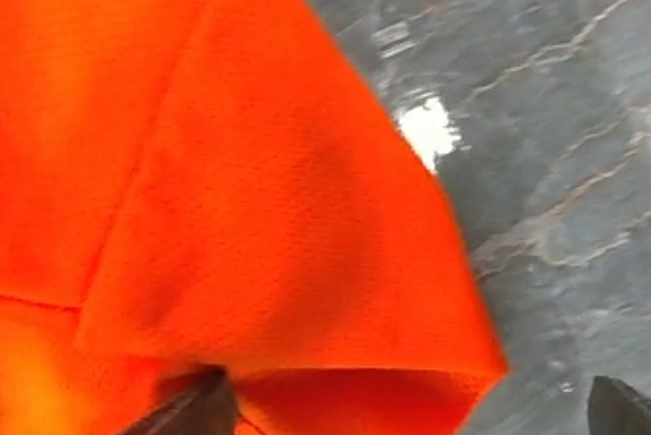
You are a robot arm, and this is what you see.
<question>The cloth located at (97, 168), left of the hand or right of it? Answer in JSON.</question>
<answer>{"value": "left"}</answer>
<question>Robot self-check: advance 0.92 cm in gripper direction; still short of the cloth? Answer in JSON.</question>
<answer>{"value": true}</answer>
